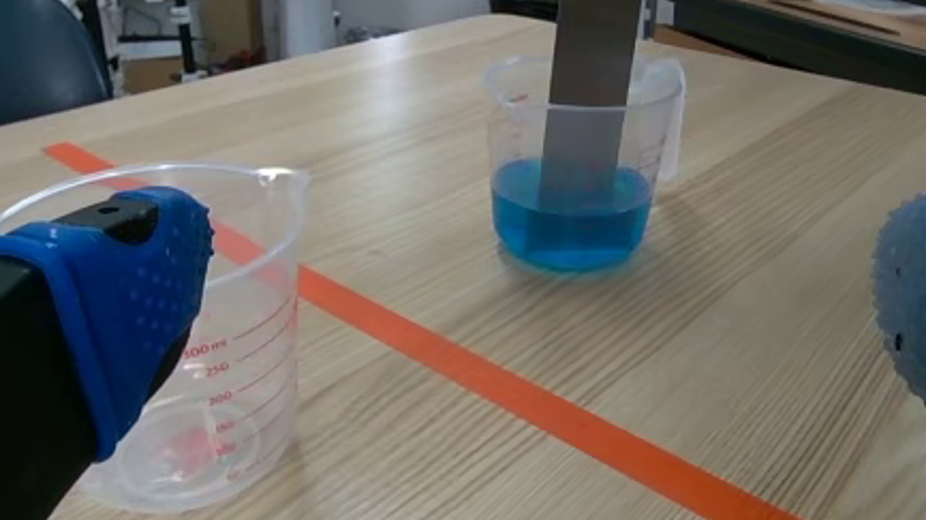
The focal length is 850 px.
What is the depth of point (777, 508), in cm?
26.5
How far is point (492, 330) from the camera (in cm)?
35.6
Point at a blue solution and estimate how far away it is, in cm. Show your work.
Pixel: (552, 230)
Endpoints: (494, 210), (645, 224)
Size in pixels = √((645 − 494)² + (224 − 210)²) = 152 px
Physical size ≈ 7.2 cm
Distance = focal length × physical size / size in pixels = 850 × 7.2 / 152 = 40.3 cm
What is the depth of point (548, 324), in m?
0.362
